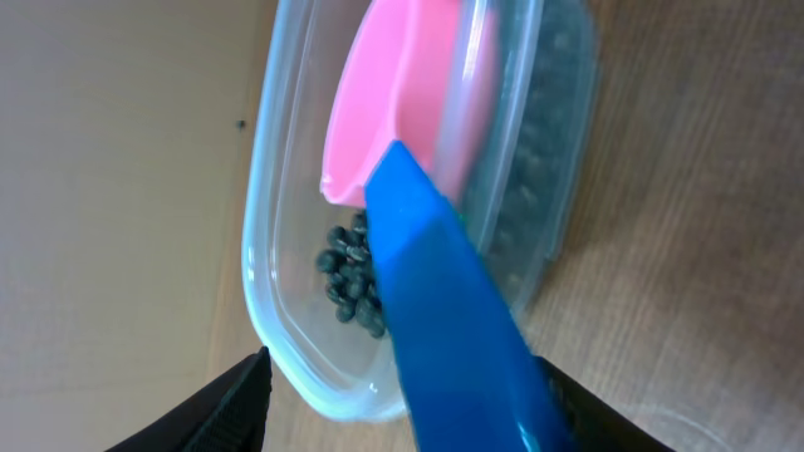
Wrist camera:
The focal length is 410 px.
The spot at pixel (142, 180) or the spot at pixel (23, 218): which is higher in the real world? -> the spot at pixel (23, 218)
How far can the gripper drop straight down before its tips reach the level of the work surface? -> 71 millimetres
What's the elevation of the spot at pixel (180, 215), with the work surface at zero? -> 47 millimetres
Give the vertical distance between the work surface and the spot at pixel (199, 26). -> 55 millimetres
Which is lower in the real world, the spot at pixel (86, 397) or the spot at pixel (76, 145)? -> the spot at pixel (86, 397)
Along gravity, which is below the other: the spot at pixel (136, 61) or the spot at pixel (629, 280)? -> the spot at pixel (629, 280)
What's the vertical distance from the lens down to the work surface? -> 133 millimetres
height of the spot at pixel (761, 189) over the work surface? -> 0 millimetres
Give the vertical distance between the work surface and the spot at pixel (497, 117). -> 67 millimetres
